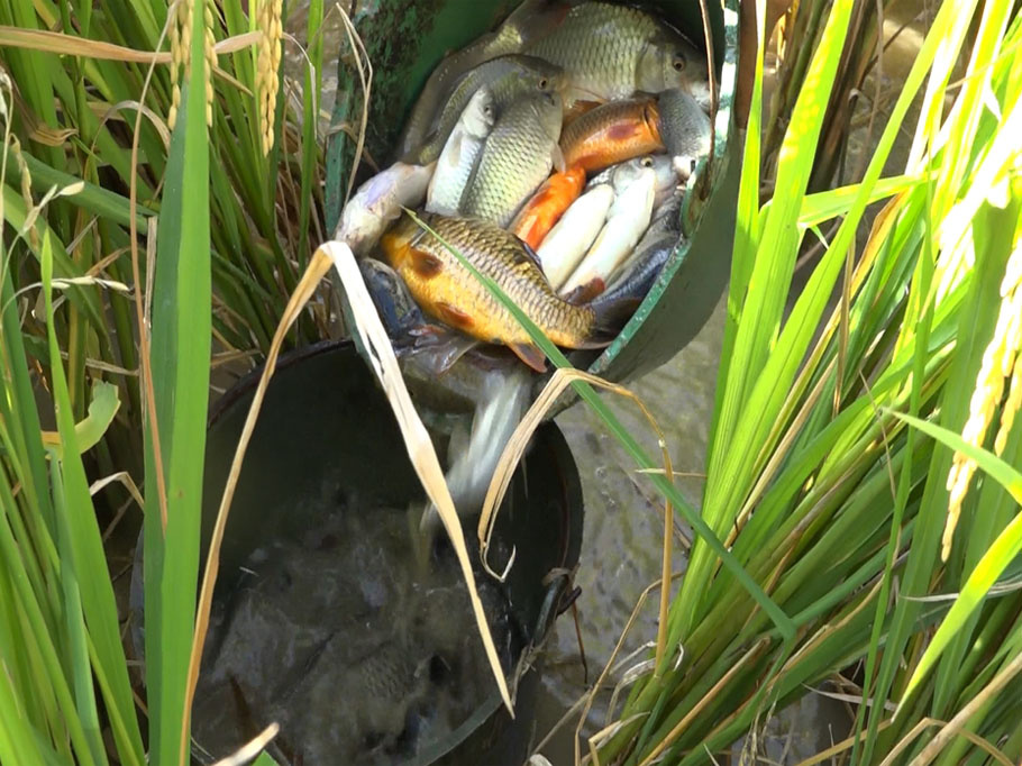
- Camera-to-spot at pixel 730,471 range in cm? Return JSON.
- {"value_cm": 115.1}
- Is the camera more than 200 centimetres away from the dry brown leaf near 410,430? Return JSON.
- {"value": false}
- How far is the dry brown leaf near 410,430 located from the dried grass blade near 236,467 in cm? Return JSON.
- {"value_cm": 10.9}
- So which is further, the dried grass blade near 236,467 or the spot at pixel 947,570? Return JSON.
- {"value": "spot at pixel 947,570"}
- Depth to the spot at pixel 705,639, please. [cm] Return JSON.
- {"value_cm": 126.1}
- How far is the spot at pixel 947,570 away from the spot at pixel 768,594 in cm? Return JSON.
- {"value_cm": 14.9}
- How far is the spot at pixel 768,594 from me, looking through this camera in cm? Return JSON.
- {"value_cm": 123.4}
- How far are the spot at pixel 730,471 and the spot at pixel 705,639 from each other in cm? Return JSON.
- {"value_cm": 17.8}
